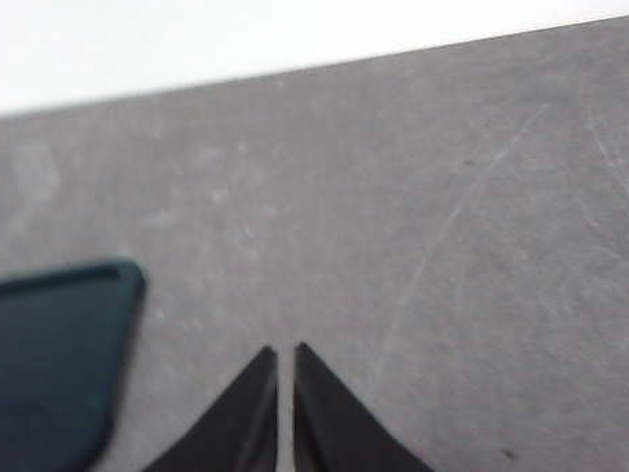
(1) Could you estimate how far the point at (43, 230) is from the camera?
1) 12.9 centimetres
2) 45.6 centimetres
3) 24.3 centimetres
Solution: 2
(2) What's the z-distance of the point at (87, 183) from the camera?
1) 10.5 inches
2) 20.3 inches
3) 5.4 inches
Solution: 2
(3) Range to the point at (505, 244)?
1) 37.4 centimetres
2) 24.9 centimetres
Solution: 1
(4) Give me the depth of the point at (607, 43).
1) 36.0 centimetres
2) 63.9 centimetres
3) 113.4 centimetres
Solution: 2
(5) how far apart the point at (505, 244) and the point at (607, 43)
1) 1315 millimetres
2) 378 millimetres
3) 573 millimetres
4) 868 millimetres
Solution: 2
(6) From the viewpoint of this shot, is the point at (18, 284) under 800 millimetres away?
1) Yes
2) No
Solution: 1
